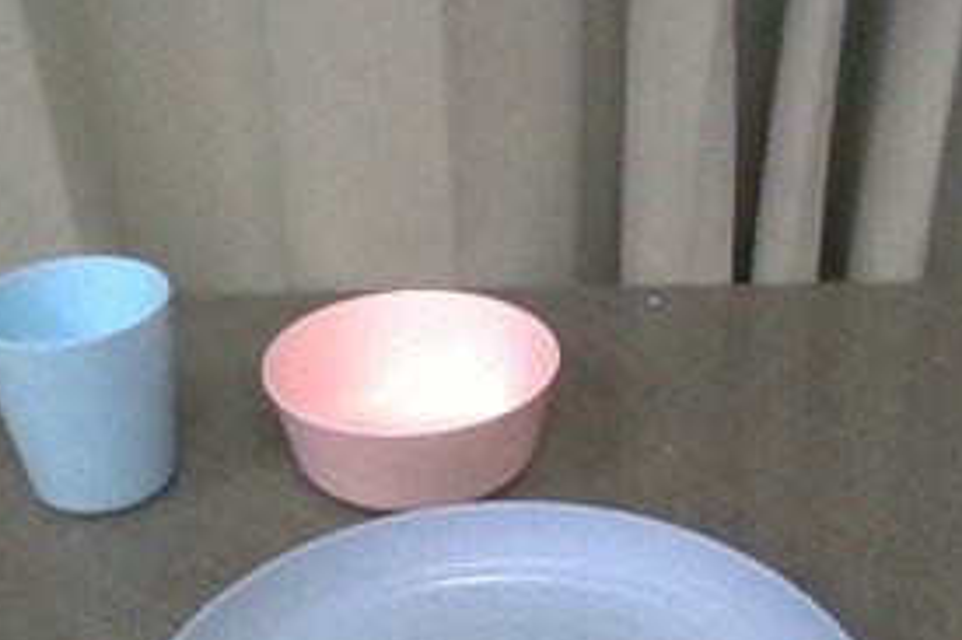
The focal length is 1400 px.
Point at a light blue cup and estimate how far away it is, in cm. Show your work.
Location: (110, 442)
Edges: (66, 260), (75, 512)
Apparent span = √((75 - 66)² + (512 - 260)²) = 252 px
Real span ≈ 10.1 cm
Depth = focal length × real span / apparent span = 1400 × 10.1 / 252 = 56.1 cm
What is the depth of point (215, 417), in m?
0.61
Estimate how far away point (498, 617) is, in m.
0.47
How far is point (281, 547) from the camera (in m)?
0.52
